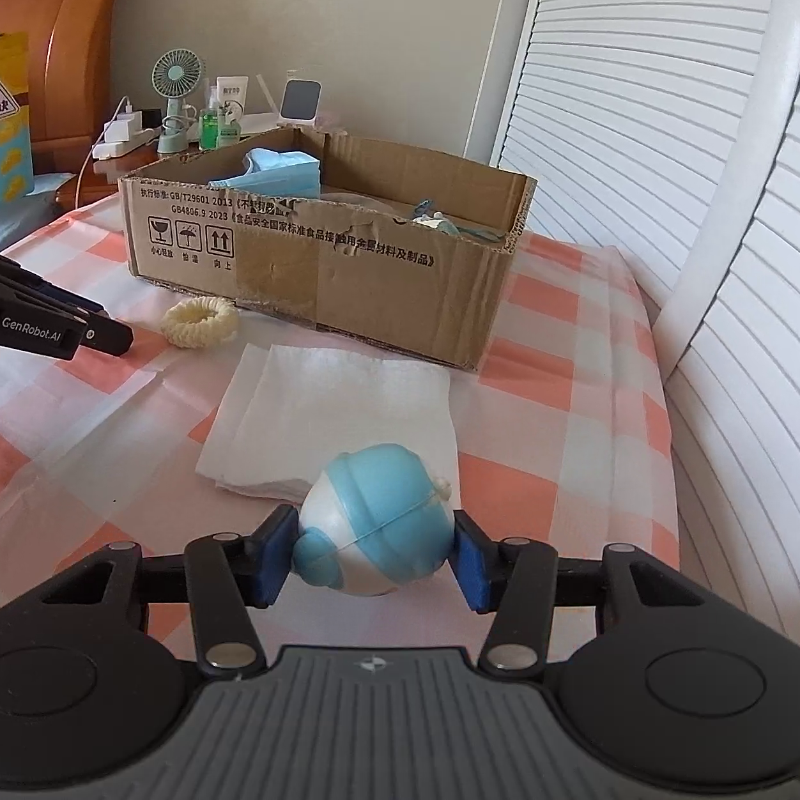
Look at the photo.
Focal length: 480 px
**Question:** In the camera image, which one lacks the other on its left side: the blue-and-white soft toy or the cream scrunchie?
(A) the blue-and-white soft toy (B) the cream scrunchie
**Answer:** B

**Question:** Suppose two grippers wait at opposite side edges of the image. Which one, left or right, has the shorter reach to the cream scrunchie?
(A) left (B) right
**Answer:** A

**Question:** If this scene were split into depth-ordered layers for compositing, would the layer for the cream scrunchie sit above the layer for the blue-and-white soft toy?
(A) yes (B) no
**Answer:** B

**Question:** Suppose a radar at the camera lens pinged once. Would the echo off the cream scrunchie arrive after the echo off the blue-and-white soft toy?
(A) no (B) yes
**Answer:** B

